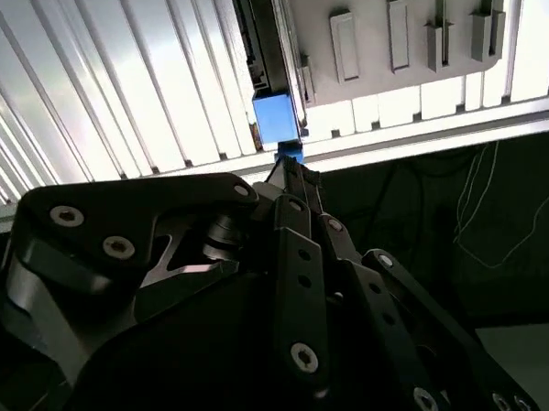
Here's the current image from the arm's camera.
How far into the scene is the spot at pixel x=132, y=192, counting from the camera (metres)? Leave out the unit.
0.088
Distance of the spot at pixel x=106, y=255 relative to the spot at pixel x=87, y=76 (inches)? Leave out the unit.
13.4
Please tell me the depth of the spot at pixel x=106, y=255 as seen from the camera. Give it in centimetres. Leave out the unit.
6.8
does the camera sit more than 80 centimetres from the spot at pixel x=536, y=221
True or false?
true
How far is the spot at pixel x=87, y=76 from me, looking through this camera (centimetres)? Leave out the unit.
34.4
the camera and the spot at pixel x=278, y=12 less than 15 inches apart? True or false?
true
